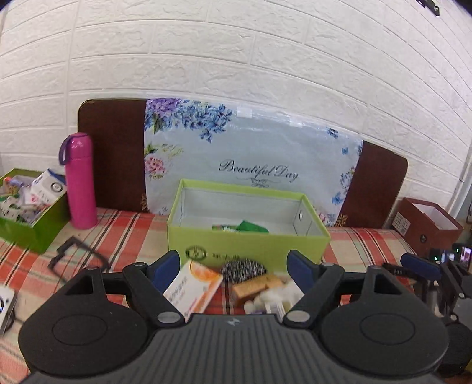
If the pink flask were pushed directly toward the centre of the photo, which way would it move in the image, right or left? Right
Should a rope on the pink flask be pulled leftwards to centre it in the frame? No
